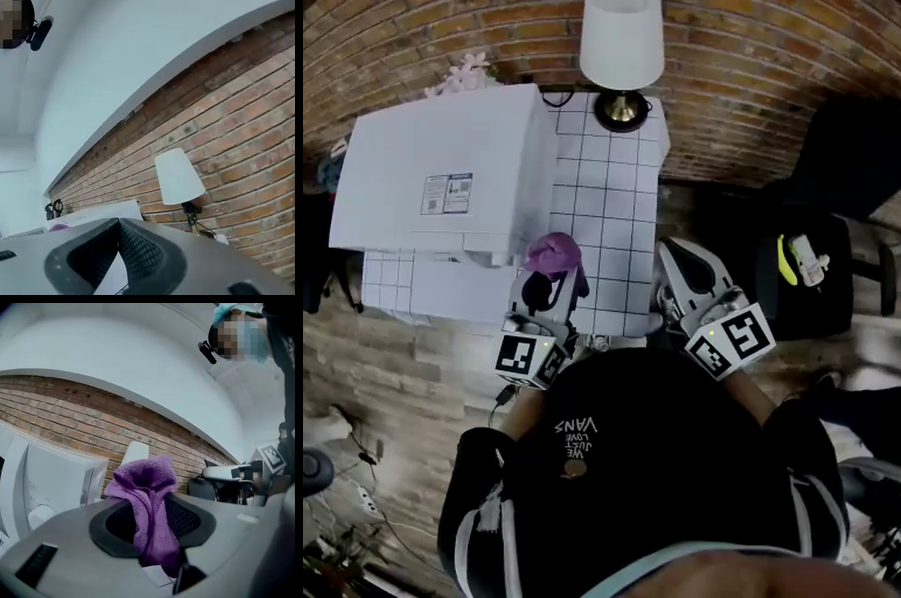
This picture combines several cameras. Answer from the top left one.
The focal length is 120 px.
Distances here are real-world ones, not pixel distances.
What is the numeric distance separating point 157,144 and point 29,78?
85.92 inches

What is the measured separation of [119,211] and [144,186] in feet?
0.979

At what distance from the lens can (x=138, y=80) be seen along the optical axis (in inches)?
19.22

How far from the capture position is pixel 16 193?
1.379m

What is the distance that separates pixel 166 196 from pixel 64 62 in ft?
5.682

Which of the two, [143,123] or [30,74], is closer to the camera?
[143,123]

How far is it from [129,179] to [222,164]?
1.597ft

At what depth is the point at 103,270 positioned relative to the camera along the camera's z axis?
0.062m

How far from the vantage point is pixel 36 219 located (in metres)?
1.502

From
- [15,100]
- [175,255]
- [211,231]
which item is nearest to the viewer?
[175,255]

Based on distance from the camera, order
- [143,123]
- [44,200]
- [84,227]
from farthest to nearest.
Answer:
1. [44,200]
2. [143,123]
3. [84,227]

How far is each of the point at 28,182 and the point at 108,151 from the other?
2635 millimetres

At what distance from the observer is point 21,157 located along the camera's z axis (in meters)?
1.750

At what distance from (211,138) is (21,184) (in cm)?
326.9

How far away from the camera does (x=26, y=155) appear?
1881 millimetres

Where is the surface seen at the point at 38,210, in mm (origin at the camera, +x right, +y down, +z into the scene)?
(-2345, 1373, 1615)

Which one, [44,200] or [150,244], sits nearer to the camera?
[150,244]

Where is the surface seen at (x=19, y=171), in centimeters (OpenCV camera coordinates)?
(-285.1, 47.9, 159.5)

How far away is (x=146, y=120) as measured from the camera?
0.631 m

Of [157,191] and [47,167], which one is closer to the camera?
[157,191]

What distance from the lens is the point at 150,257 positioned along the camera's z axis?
58 mm

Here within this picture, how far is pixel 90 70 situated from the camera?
0.704m

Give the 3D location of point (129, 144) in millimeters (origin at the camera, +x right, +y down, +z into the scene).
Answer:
(-101, -17, 686)
